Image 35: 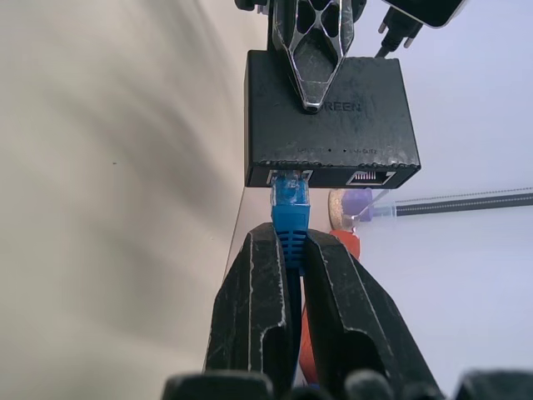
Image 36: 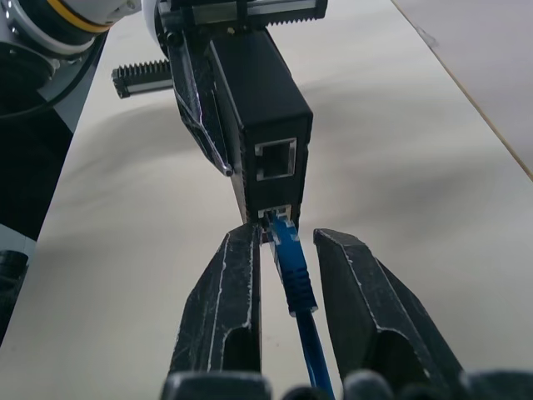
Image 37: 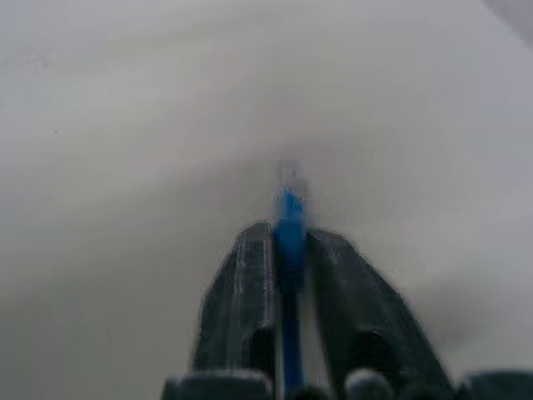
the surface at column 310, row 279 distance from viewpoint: 9.0cm.
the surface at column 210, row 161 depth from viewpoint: 11.4cm.
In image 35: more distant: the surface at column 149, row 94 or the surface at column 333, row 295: The surface at column 149, row 94.
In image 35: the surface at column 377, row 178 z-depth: 12.1cm.
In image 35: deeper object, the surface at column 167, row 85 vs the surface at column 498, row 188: The surface at column 498, row 188.
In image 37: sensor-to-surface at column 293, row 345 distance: 8.4cm.
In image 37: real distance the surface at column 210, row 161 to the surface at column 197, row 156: 0.5cm.
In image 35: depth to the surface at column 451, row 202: 77.8cm.
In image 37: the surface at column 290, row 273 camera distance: 9.0cm.
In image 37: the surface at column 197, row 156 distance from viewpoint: 11.4cm.
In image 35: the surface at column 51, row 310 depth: 14.9cm.
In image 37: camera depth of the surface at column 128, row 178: 11.0cm.
